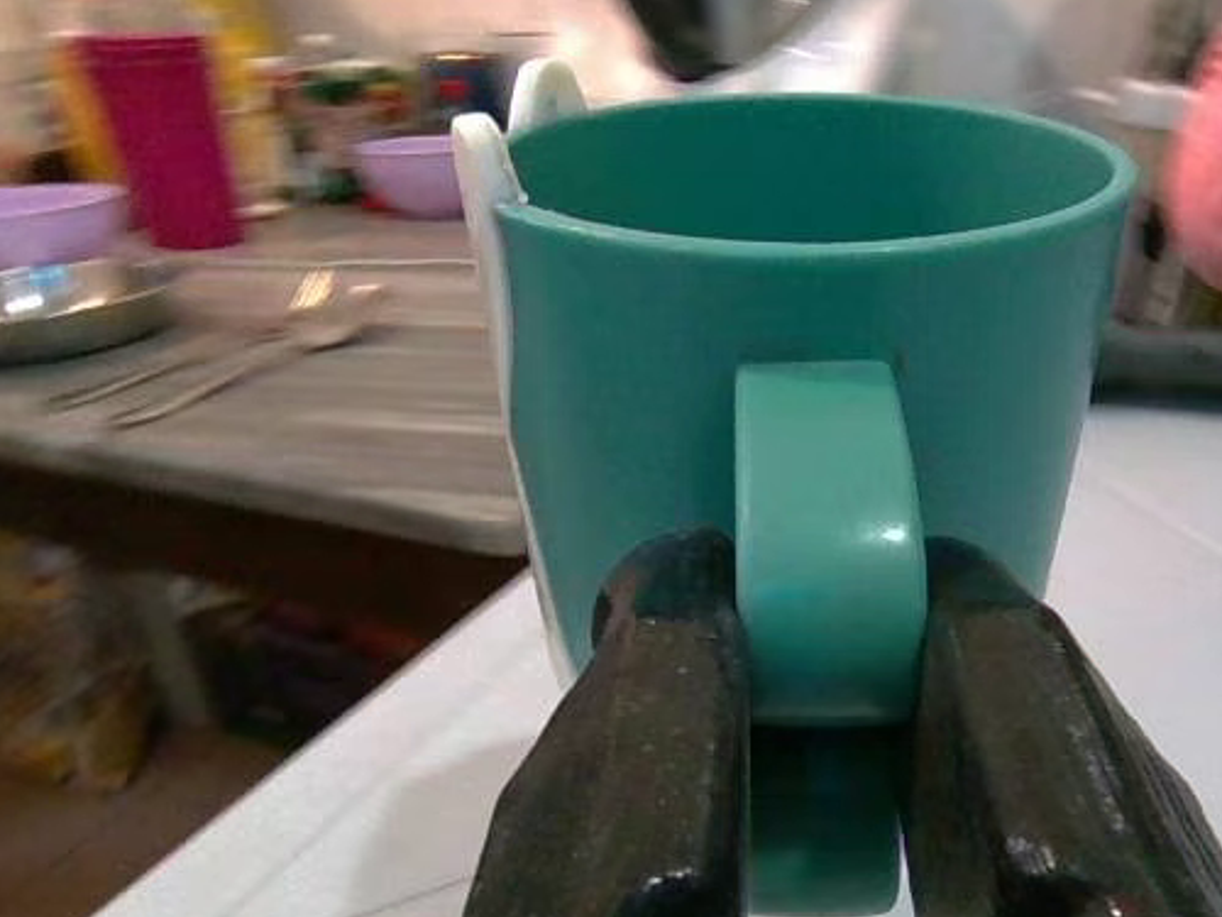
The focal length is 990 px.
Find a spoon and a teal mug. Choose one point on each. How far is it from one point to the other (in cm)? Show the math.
Spoon: at (326, 326), depth ≈ 57.7 cm
Teal mug: at (797, 321), depth ≈ 9.3 cm
Offset across the image ≈ 27.7 cm
Depth offset = 57.7 - 9.3 = 48.4 cm
Distance = √(offset across the image² + depth offset²) = √(27.7² + 48.4²) = 55.8 cm
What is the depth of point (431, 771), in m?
0.24
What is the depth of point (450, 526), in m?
0.38
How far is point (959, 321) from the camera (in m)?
0.10
